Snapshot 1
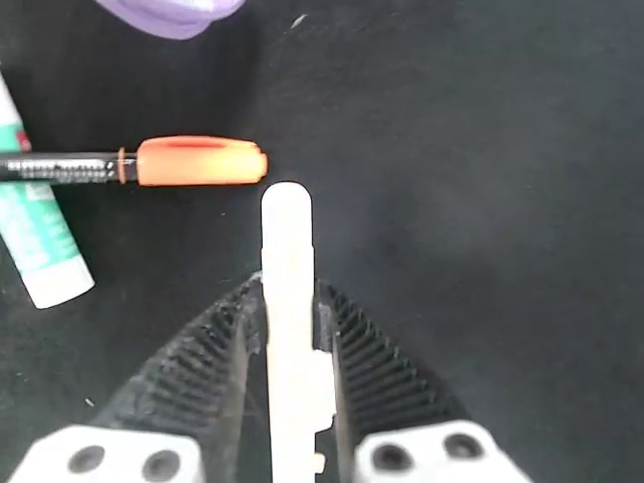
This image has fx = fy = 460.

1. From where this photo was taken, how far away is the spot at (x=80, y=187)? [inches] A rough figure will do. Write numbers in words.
Seven inches.
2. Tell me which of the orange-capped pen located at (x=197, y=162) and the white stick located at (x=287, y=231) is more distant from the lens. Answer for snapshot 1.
The orange-capped pen.
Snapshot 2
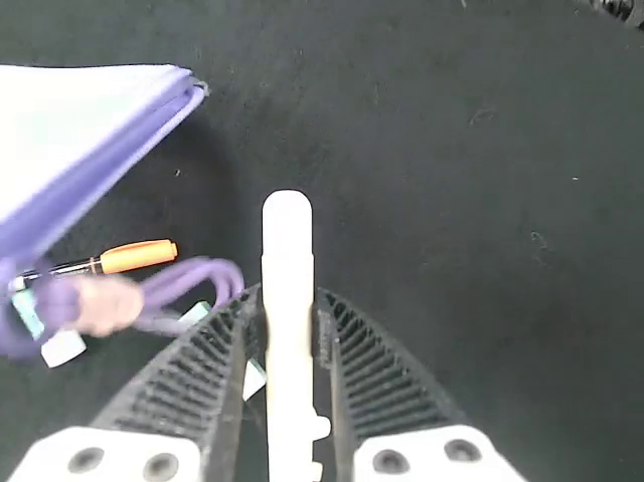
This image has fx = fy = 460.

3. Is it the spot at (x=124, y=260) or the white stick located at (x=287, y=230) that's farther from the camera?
The spot at (x=124, y=260).
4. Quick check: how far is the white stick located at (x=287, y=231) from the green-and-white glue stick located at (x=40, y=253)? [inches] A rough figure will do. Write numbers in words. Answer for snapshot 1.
Four inches.
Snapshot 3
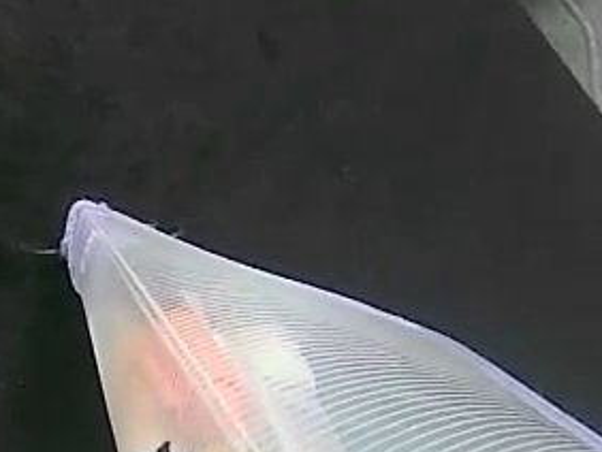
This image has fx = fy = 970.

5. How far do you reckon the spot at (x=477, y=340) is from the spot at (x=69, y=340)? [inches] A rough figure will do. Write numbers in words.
Six inches.
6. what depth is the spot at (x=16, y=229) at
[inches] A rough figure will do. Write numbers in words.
Twelve inches.
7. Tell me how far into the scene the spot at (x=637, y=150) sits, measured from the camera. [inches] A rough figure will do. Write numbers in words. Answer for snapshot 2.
Twelve inches.
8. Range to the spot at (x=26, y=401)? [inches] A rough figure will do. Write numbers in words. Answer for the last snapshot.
Eleven inches.
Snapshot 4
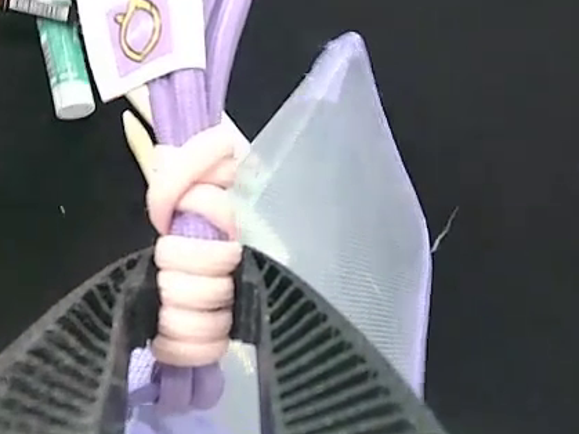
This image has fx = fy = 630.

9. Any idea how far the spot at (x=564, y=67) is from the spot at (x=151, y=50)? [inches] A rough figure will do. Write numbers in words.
Fourteen inches.
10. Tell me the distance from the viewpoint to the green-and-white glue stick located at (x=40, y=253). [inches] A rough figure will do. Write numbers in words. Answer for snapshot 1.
Six inches.
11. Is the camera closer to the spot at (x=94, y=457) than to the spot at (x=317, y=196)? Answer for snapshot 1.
Yes.
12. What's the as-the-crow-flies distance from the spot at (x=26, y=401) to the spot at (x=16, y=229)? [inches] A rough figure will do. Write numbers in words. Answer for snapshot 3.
Two inches.
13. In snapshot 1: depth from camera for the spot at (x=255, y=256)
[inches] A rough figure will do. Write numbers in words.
Seven inches.
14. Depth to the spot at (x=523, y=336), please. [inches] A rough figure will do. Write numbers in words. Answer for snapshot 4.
Fourteen inches.
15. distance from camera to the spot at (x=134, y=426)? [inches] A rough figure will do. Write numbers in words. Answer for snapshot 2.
Three inches.
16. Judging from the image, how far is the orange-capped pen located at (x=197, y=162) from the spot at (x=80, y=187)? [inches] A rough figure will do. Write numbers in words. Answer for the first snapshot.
Two inches.
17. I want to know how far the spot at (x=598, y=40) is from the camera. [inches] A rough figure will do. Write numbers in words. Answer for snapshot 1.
Six inches.
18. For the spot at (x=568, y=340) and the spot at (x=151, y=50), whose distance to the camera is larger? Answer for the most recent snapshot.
The spot at (x=568, y=340).
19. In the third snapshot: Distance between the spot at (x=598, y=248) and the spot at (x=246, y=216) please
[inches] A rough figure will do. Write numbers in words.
Seven inches.
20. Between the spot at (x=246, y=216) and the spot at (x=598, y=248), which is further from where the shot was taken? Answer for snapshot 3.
The spot at (x=598, y=248).
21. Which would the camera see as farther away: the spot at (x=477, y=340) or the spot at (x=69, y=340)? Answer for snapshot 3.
The spot at (x=477, y=340).
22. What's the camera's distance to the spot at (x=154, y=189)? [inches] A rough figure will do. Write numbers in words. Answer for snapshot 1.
Seven inches.
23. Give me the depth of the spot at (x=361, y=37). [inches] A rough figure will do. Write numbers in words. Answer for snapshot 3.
Sixteen inches.
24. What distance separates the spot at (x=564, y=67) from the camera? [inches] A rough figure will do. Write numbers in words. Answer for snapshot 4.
Sixteen inches.
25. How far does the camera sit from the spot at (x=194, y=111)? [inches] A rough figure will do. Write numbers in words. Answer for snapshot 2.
Twelve inches.
